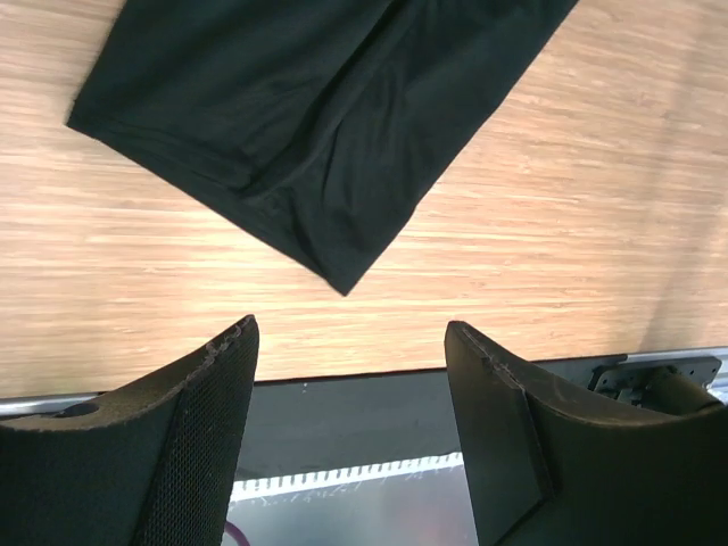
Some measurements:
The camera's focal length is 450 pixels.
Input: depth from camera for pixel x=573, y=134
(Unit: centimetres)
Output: 35.3 cm
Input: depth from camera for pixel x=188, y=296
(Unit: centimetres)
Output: 31.2 cm
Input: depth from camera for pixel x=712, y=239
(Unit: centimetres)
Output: 45.8 cm
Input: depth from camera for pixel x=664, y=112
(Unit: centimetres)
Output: 37.1 cm
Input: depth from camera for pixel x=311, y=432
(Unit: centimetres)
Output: 39.4 cm
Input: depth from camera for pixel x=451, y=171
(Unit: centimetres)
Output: 33.3 cm
